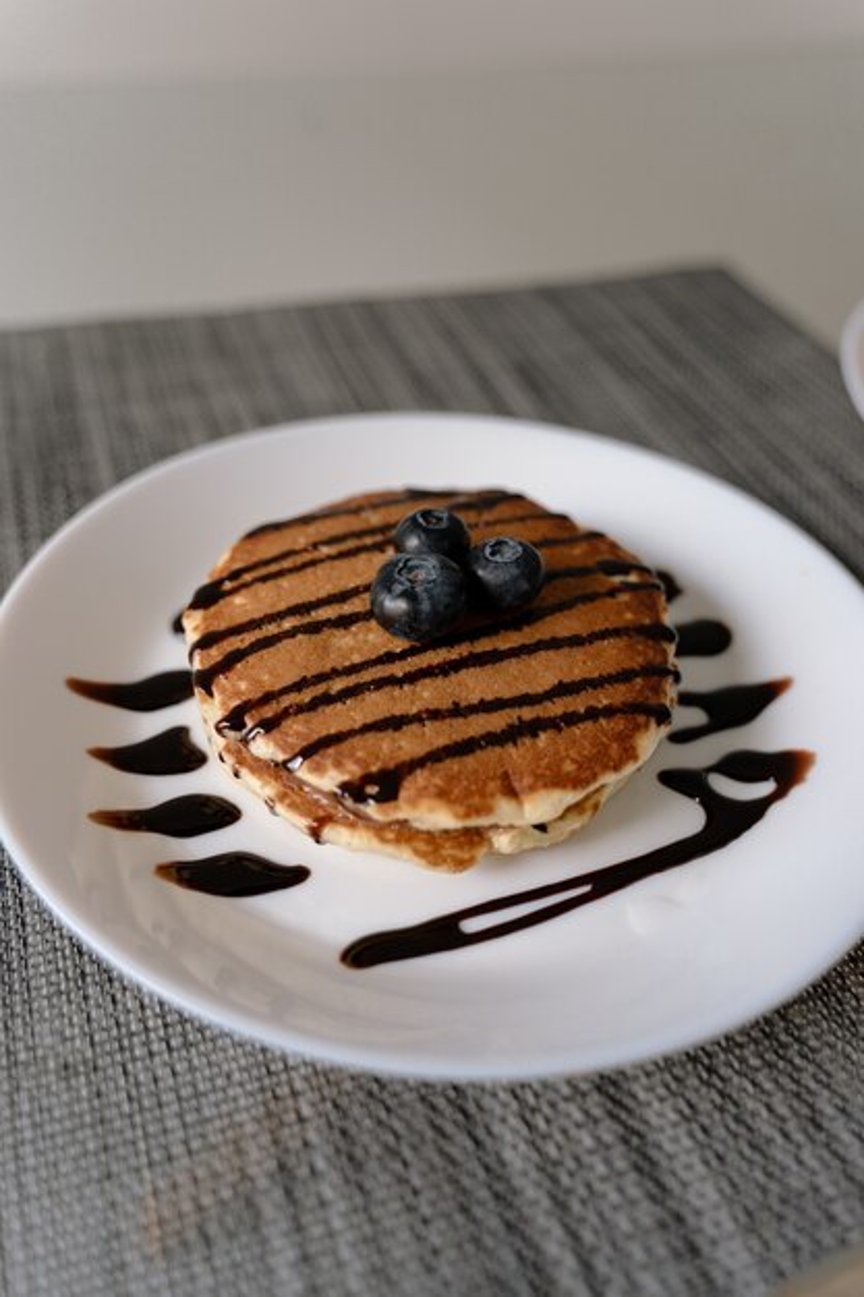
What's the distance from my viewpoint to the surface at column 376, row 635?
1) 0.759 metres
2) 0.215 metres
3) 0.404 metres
3

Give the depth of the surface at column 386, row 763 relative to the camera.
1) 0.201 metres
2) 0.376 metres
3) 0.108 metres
2

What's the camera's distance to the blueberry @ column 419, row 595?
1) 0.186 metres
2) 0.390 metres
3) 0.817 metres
2

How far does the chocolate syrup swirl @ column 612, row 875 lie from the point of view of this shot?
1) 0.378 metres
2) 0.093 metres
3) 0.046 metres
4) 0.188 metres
1

